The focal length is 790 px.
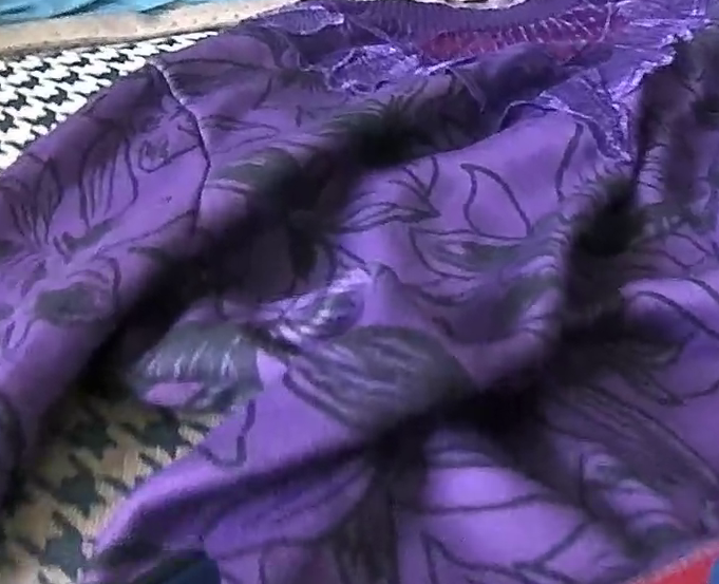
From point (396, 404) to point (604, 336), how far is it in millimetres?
99

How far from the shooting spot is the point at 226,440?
186 millimetres

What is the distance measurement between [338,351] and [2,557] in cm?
11.7

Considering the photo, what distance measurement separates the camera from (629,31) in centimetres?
42.9

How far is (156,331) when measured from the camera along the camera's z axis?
0.248 m

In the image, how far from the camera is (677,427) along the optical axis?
0.227 meters

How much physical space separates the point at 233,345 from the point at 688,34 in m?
0.333

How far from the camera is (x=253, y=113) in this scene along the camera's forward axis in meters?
0.349

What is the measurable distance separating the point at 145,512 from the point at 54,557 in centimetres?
4.7

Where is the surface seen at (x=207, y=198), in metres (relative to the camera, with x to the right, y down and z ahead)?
(-0.055, -0.034, 0.277)

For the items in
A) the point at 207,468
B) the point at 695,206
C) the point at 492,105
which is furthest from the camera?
the point at 492,105

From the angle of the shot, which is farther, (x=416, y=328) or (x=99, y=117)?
(x=99, y=117)

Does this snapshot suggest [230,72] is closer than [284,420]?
No

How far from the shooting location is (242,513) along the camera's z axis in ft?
0.620

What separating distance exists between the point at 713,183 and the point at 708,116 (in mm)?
73

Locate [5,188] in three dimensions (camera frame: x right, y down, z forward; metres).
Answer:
(-0.150, -0.046, 0.307)

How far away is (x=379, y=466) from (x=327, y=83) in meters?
0.232

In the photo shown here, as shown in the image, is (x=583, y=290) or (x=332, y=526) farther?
(x=583, y=290)

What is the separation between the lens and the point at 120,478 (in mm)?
227

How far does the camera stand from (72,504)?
0.219 meters

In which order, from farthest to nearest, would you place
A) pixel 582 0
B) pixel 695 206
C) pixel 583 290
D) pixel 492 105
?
1. pixel 582 0
2. pixel 492 105
3. pixel 695 206
4. pixel 583 290

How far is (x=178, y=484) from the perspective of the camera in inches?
7.23

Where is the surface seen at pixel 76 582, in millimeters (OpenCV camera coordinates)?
(-81, 78, 199)
